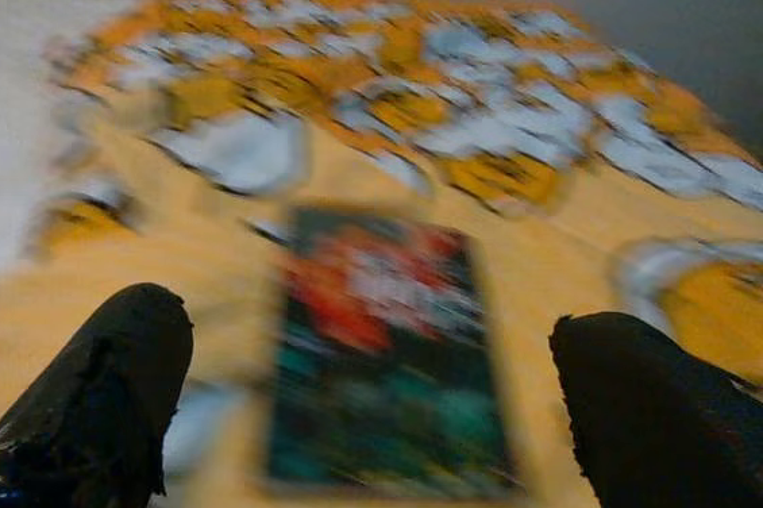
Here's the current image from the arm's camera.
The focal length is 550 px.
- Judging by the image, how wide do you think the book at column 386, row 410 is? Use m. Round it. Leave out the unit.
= 0.12
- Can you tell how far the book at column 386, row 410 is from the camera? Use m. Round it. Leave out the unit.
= 0.29
